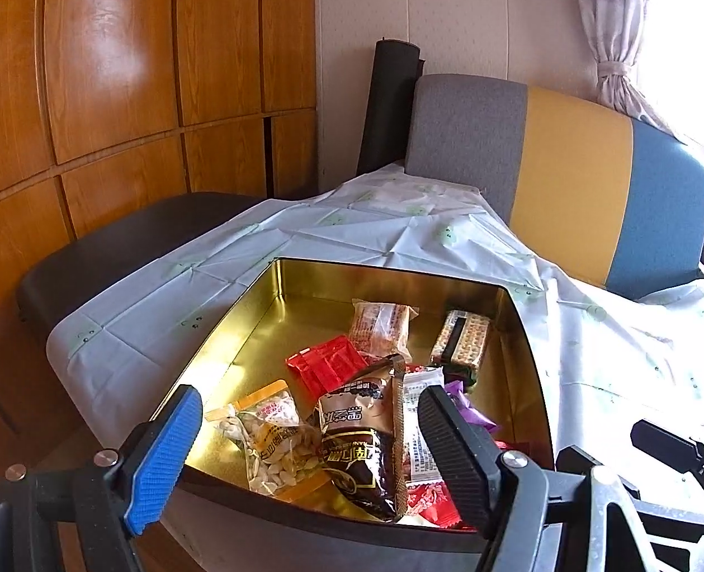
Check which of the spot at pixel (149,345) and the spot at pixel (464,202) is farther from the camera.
Measured from the camera, the farther of the spot at pixel (149,345) and the spot at pixel (464,202) is the spot at pixel (464,202).
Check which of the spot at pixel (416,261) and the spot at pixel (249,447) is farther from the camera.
Measured from the camera, the farther of the spot at pixel (416,261) and the spot at pixel (249,447) is the spot at pixel (416,261).
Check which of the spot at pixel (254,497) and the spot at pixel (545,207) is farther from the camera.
Measured from the camera, the farther of the spot at pixel (254,497) and the spot at pixel (545,207) is the spot at pixel (545,207).
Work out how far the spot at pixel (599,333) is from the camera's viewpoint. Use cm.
The z-distance from the camera to the spot at pixel (599,333) is 37.7cm.
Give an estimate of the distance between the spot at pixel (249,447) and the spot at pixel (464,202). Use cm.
From the spot at pixel (249,447) to the spot at pixel (464,202) it is 76.3cm.
